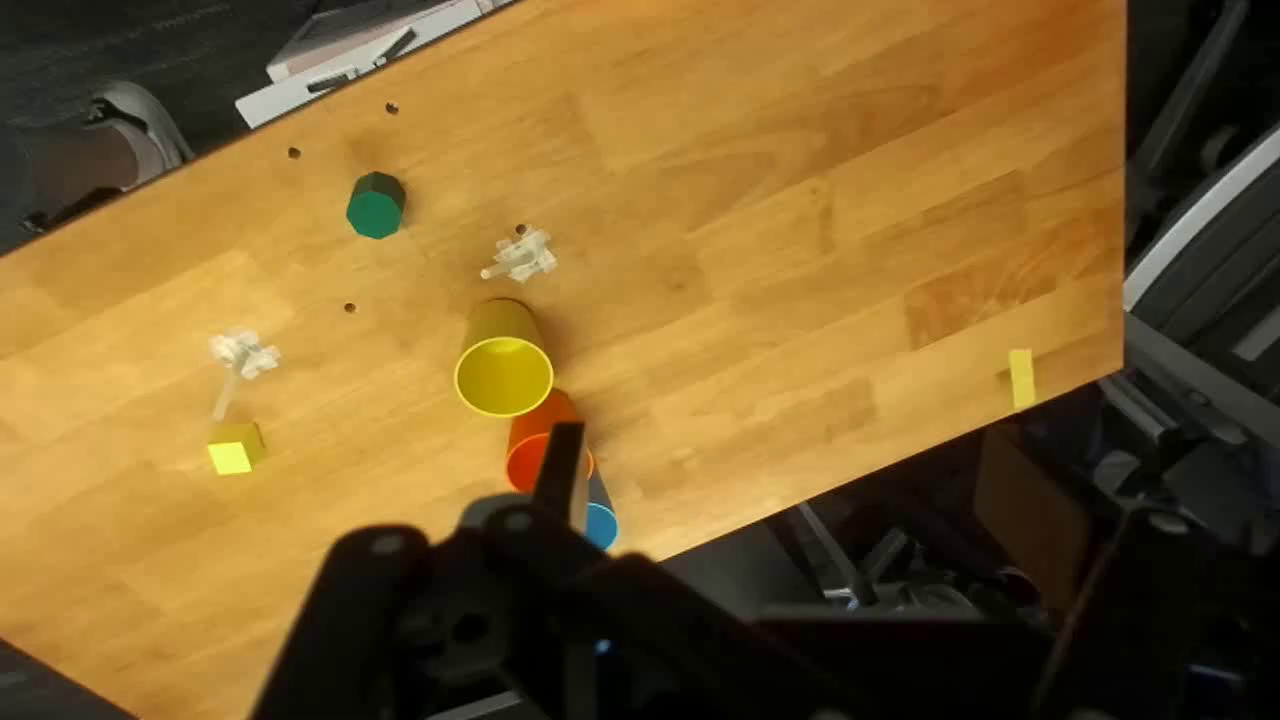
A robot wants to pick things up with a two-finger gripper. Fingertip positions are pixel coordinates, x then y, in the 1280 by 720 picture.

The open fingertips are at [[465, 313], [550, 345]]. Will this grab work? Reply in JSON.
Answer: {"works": false, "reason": "blocked"}

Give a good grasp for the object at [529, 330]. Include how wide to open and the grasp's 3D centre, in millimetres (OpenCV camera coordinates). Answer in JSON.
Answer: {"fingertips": [[454, 340], [549, 321]], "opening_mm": 77, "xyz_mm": [-114, -27, 591]}

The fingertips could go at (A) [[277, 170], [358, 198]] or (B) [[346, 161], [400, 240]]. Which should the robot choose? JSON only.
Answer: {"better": "B", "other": "finger_hits_object"}

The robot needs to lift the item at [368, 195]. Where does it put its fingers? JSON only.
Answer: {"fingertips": [[339, 185], [416, 213]]}

